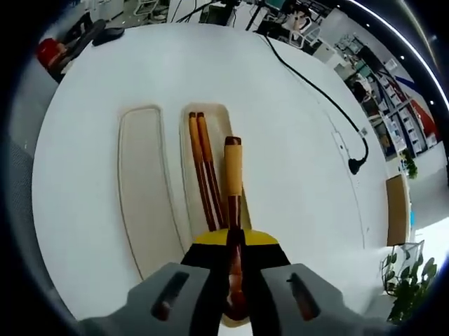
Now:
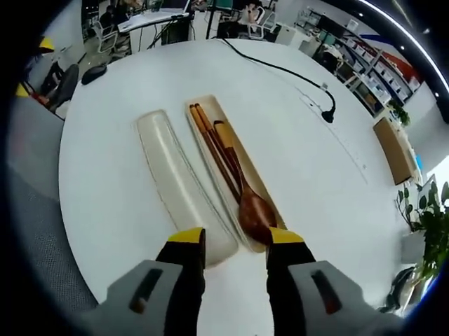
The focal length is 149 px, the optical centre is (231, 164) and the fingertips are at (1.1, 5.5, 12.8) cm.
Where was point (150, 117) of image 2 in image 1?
[140, 113]
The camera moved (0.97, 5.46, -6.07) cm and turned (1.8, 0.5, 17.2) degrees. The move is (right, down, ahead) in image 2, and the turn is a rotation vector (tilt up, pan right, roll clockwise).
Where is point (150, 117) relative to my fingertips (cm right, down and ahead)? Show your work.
In image 1: (140, 113)
Lens distortion: too large to triangulate
Depth by eye: about 21.4 cm
Right of the camera: about -13.6 cm
Down from the camera: about -7.9 cm
From the fingertips = (right, down, depth) - fingertips = (-13.6, -7.9, 21.4) - (1.1, 5.5, 12.8) = (-14.7, -13.4, 8.6) cm
Between the fingers? no
